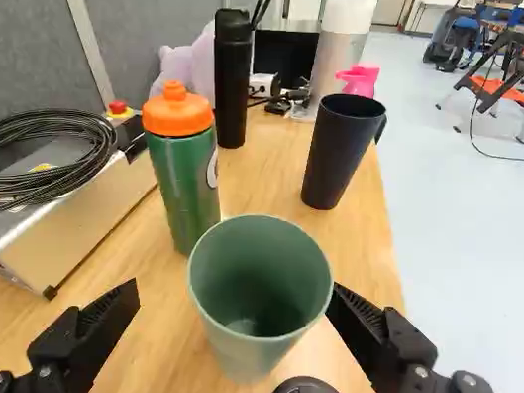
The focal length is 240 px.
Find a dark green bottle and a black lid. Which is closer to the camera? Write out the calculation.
Dark green bottle: at (177, 117), depth ≈ 20.6 cm
Black lid: at (233, 25), depth ≈ 38.9 cm
Depths: 20.6 < 38.9
Closer to the camera: dark green bottle
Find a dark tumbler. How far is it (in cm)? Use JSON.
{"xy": [349, 119], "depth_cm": 29.4}
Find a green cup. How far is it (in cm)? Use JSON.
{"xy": [259, 275], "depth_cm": 22.2}
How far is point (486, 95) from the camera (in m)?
2.04
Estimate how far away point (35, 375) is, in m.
0.10
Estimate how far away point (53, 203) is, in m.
0.27
